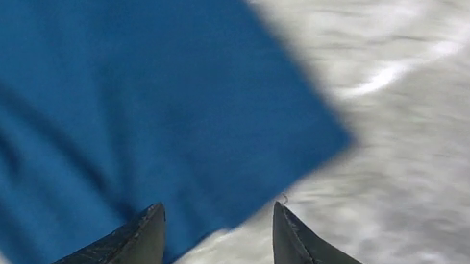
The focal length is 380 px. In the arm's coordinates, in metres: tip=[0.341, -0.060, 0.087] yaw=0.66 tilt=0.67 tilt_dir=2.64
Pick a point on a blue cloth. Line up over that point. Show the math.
Blue cloth: at (100, 82)
Where the gripper would land: (262, 166)
Error right in the picture ≈ -0.104 m
Error up in the picture ≈ 0.048 m
Picture right, in the arm's axes = (cos(yaw), sin(yaw)) = (cos(0.66), sin(0.66)) = (0.790, 0.613)
Picture up, in the arm's axes = (-sin(yaw), cos(yaw)) = (-0.613, 0.790)
Move = error right · picture right + error up · picture up = -0.104 · (0.790, 0.613) + 0.048 · (-0.613, 0.790) = (-0.112, -0.026) m
Goal = tip + move = (0.341, -0.060) + (-0.112, -0.026) = (0.229, -0.086) m
Length of the move = √((-0.112)² + (-0.026)²) = 0.115 m
Lined up already (within 0.02 m)? 0.115 ≥ 0.02, so no
